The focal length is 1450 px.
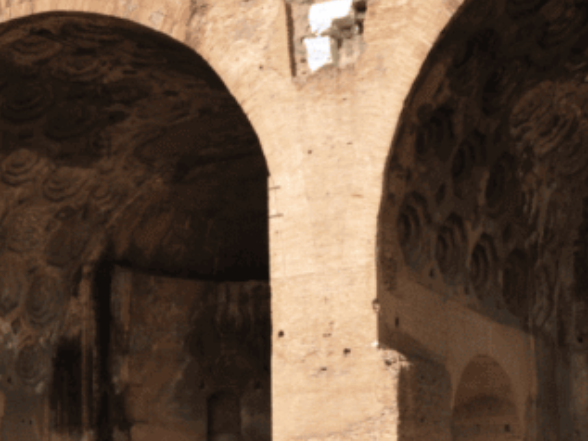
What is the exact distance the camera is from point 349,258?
1470 centimetres

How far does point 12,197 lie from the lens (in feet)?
67.9

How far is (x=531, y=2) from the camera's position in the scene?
51.6ft

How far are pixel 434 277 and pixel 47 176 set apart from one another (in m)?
6.94

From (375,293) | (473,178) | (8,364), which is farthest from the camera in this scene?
(8,364)

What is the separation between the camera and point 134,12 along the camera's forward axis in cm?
1662

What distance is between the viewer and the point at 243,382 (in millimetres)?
23511

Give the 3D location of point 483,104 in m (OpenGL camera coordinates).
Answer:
(2.13, 1.30, -16.61)

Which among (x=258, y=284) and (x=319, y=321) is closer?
(x=319, y=321)

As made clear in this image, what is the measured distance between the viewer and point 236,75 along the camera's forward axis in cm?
1576

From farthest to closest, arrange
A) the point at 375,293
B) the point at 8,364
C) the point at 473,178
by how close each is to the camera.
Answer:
the point at 8,364
the point at 473,178
the point at 375,293

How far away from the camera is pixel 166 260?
23.7 metres

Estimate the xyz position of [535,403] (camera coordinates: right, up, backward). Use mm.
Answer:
(3096, -2358, -18802)

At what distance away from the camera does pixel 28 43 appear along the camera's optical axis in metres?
18.1

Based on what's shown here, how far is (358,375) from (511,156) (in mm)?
4797

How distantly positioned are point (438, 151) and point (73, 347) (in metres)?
8.53

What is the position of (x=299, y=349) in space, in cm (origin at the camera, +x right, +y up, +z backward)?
(5, -131, -1473)

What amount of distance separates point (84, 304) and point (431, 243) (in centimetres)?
797

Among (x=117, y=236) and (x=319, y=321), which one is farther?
(x=117, y=236)

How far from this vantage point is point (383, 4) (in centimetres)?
1513

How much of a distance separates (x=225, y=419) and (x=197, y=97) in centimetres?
613

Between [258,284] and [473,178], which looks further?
[258,284]

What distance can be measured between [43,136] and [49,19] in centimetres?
304
